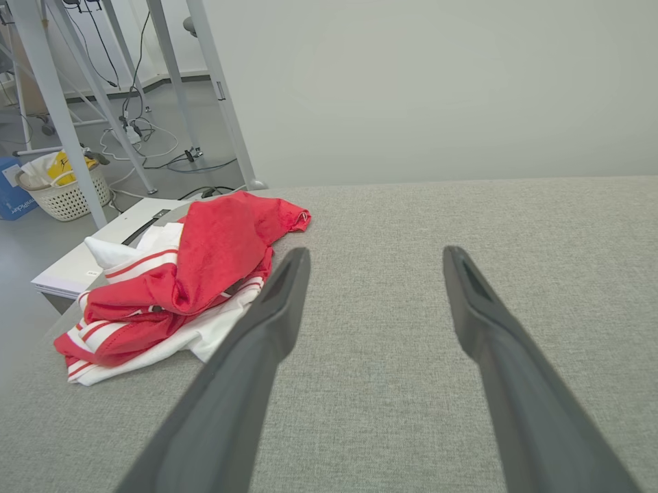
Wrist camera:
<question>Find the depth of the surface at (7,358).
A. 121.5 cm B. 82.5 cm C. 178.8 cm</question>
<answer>B</answer>
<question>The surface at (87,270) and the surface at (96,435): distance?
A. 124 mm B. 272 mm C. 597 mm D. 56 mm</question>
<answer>C</answer>
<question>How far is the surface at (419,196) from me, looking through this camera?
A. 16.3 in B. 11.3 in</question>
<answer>A</answer>
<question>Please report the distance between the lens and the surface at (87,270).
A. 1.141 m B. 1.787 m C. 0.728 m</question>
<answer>C</answer>
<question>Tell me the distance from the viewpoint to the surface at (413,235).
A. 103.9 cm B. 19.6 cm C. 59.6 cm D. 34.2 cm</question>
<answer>D</answer>
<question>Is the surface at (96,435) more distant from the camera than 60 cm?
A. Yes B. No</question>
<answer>B</answer>
